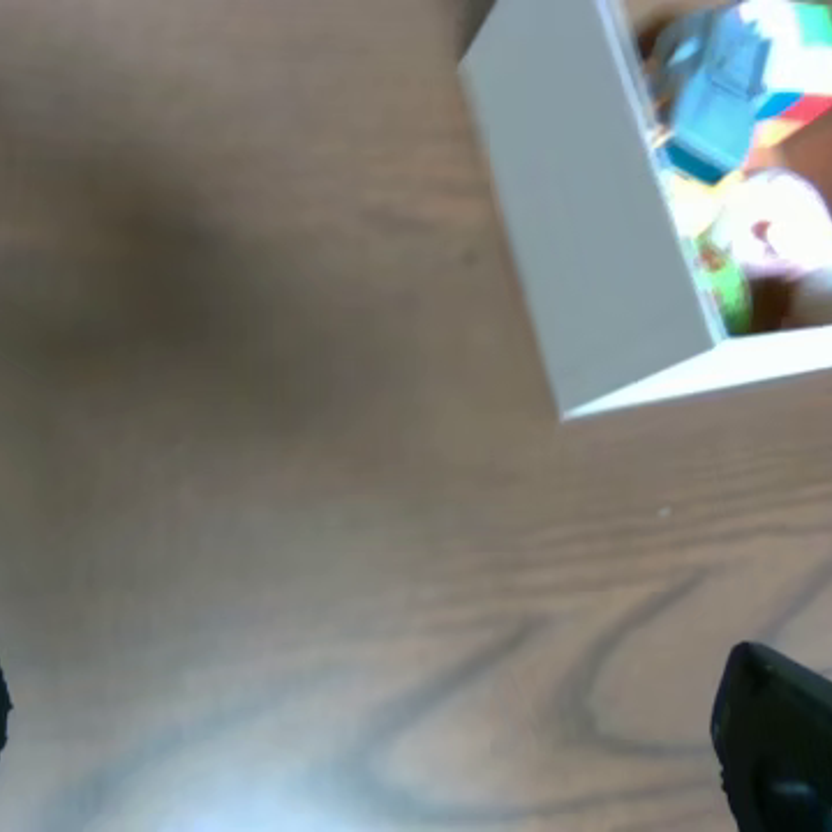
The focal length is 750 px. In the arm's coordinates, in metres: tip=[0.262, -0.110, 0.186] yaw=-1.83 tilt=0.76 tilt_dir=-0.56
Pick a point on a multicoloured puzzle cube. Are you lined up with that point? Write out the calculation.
Multicoloured puzzle cube: at (807, 79)
Spot straight below the gripper: (198, 641)
Offset right in the picture: about 0.265 m
Offset up in the picture: about 0.262 m
Picture right, in the arm's axes = (cos(yaw), sin(yaw)) = (cos(-1.83), sin(-1.83)) = (-0.256, -0.967)
Picture up, in the arm's axes = (-sin(yaw), cos(yaw)) = (0.967, -0.256)
Move = offset right * picture right + offset up * picture up = 0.265 * (-0.256, -0.967) + 0.262 * (0.967, -0.256) = (0.186, -0.323) m
New position = tip + move = (0.262, -0.110) + (0.186, -0.323) = (0.448, -0.433) m
Distance to move = sqrt(0.186^2 + (-0.323)^2) = 0.373 m
Lined up (within 0.02 m)? 0.373 >= 0.02, so no
